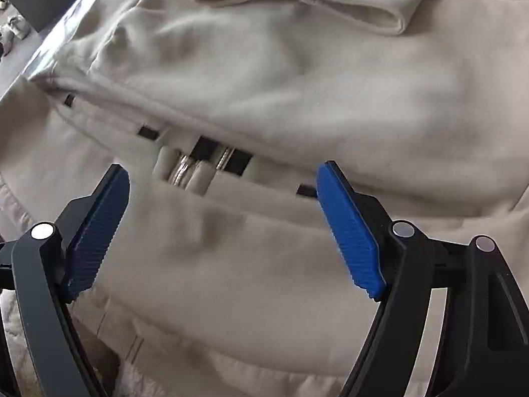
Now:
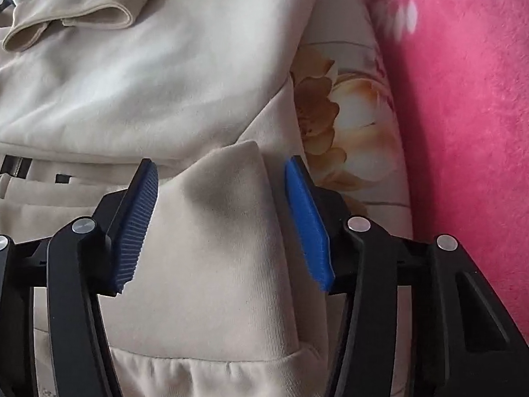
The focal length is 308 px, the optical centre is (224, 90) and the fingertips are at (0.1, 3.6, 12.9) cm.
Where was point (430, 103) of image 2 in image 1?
out of view
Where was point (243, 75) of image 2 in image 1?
[522, 141]
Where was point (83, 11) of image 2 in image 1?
out of view
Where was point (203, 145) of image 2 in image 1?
[500, 201]
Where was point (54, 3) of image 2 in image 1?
out of view
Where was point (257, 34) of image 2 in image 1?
out of view
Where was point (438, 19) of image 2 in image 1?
out of view
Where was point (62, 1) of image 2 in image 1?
out of view
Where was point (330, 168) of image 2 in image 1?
out of view
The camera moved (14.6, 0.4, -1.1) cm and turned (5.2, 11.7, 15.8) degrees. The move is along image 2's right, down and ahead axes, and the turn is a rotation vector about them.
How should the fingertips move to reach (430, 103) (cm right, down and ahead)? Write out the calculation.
In image 1: out of view, so can't triangulate
Estimated depth ~ 14.8 cm
Right of the camera ~ 11.8 cm
Down from the camera ~ 0.8 cm
Offset = (right, down, depth) - fingertips = (11.8, 0.8, 14.8) - (0.1, 3.6, 12.9) = (11.7, -2.8, 1.9) cm
Is that point where the fingertips would close? no
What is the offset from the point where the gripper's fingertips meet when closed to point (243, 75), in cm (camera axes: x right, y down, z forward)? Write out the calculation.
In image 1: (522, 141)
Lens distortion: too large to triangulate
Estimated depth ~ 15.9 cm
Right of the camera = (x - centre x) * depth / focal length = (243 - 224) * 15.9 / 308 = 1.0 cm
Down from the camera = (y - centre y) * depth / focal length = (75 - 90) * 15.9 / 308 = -0.8 cm
Offset = (right, down, depth) - fingertips = (1.0, -0.8, 15.9) - (0.1, 3.6, 12.9) = (0.9, -4.4, 3.0) cm
Is that point where the fingertips would close? no
